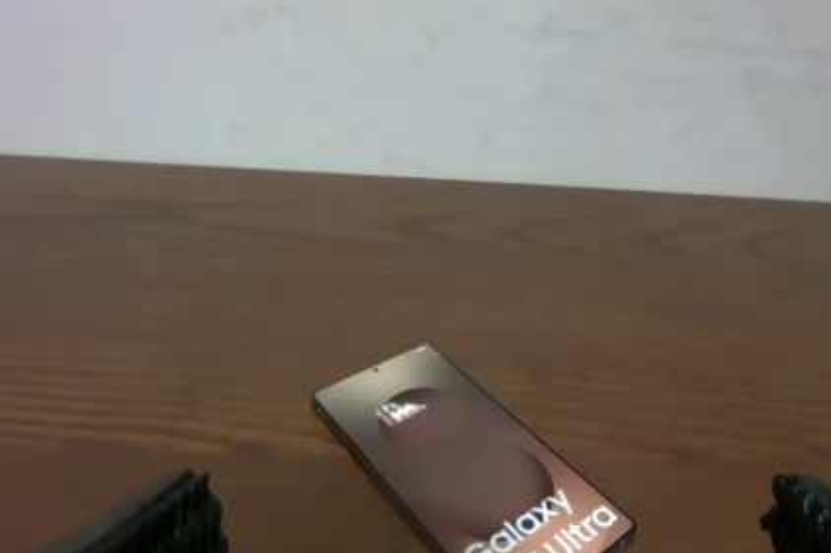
Question: Depth reading at the phone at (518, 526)?
Answer: 28 cm

Question: sideways + vertical offset from gripper axis to the phone
Answer: 0 cm to the right, 15 cm down

